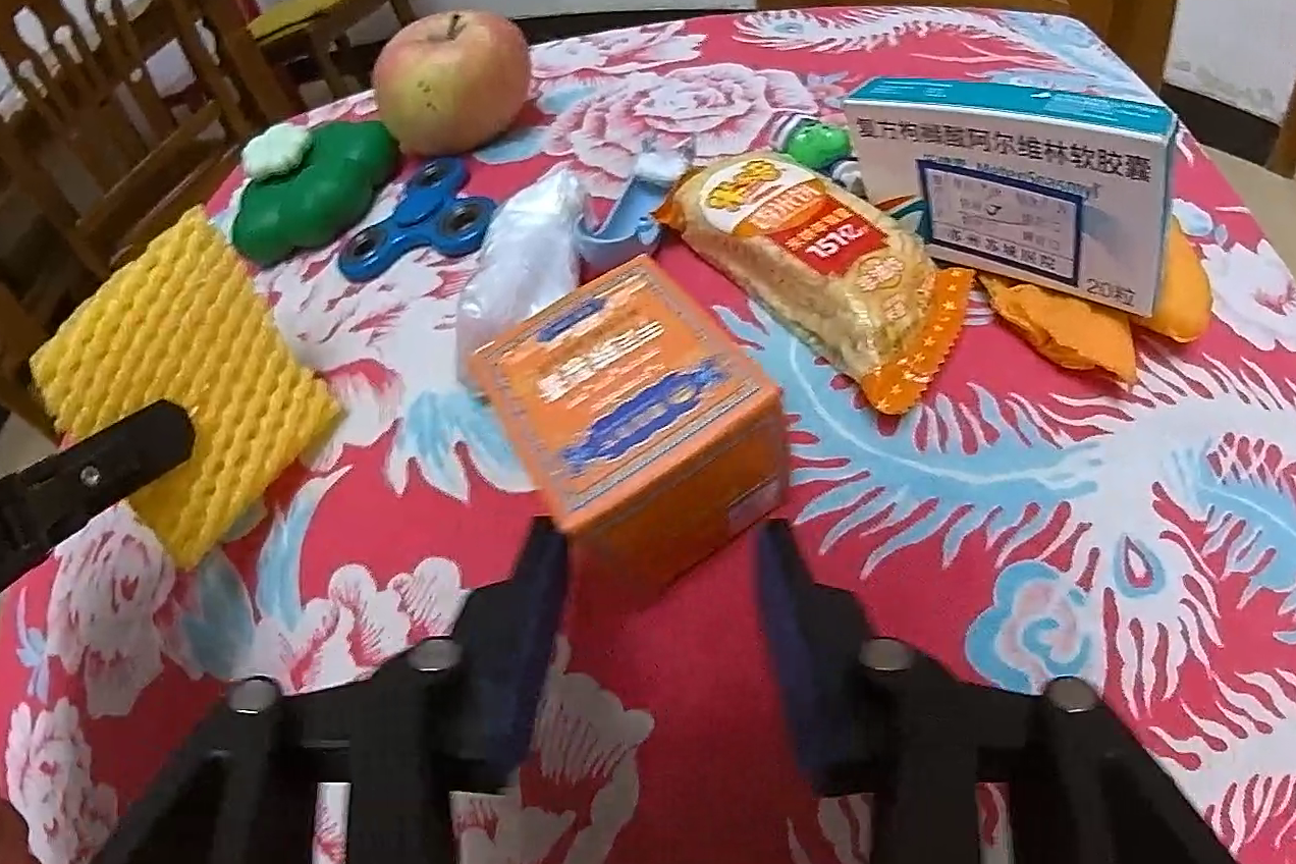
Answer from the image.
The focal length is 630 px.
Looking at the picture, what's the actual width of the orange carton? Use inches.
1.7 inches.
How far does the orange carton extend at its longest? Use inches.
2.4 inches.
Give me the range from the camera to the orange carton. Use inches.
4.2 inches.
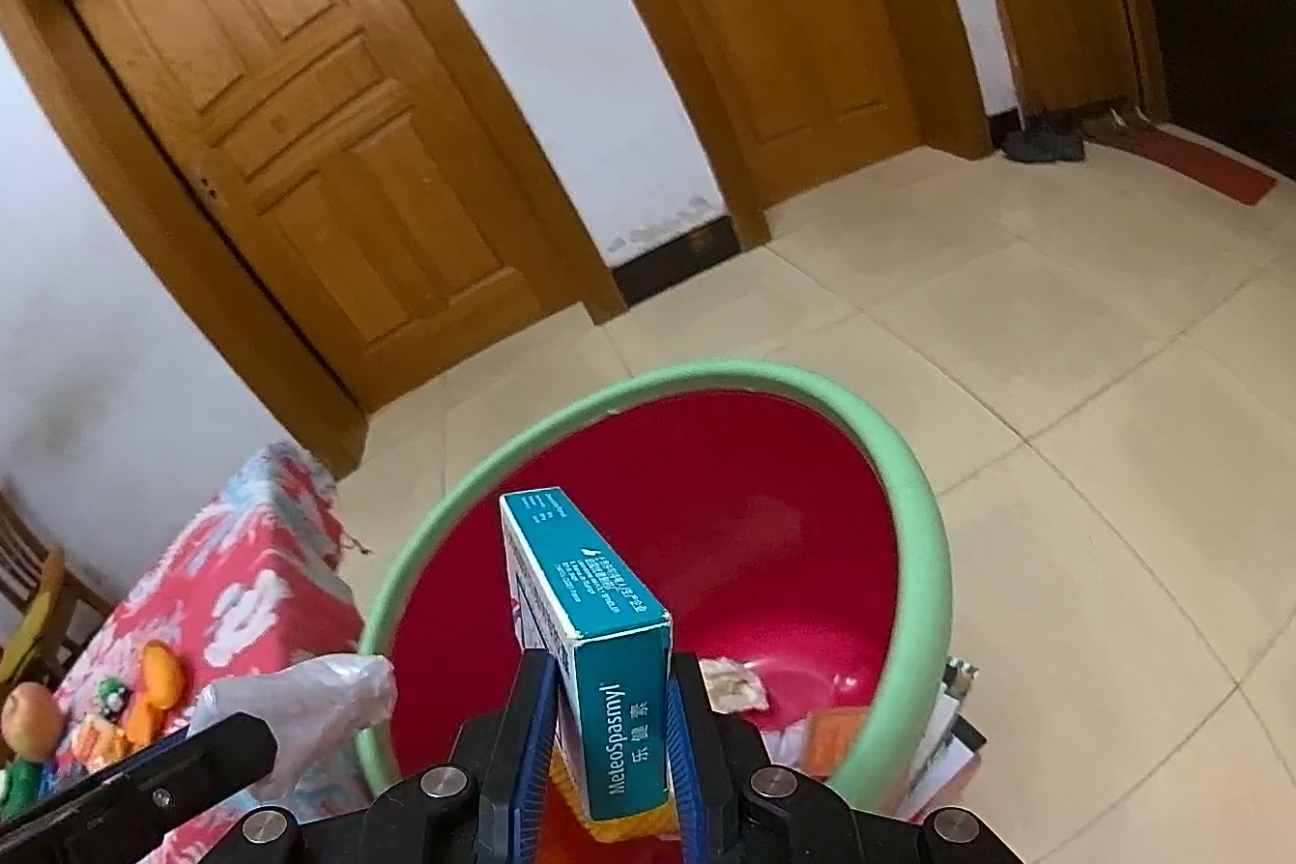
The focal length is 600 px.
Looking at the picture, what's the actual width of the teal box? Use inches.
0.9 inches.
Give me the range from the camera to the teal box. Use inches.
4.5 inches.
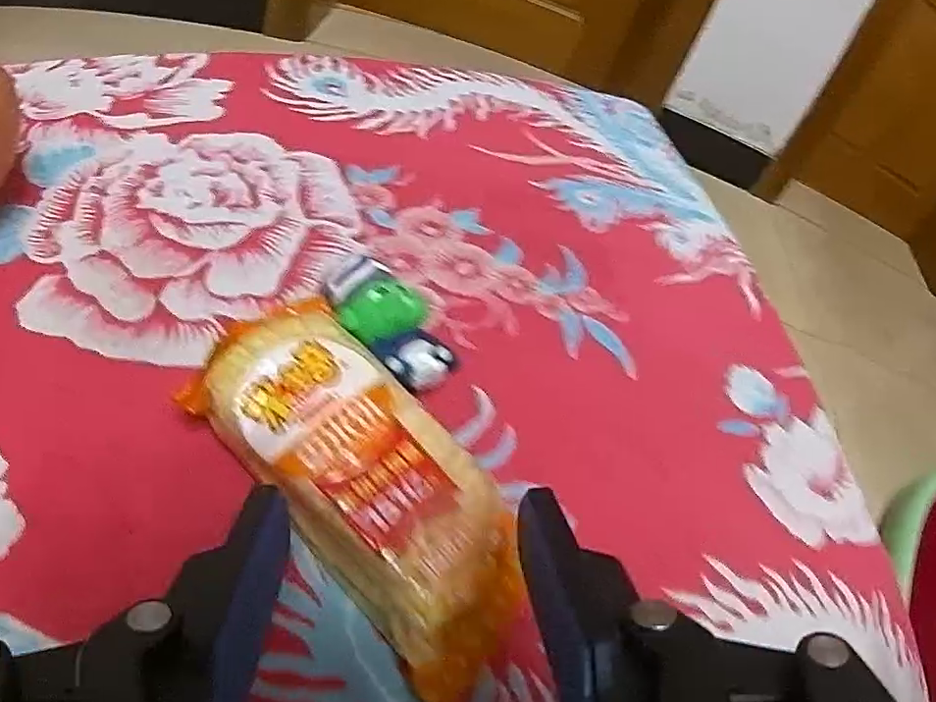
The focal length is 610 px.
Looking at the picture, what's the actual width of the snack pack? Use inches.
1.7 inches.
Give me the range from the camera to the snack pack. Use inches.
5.0 inches.
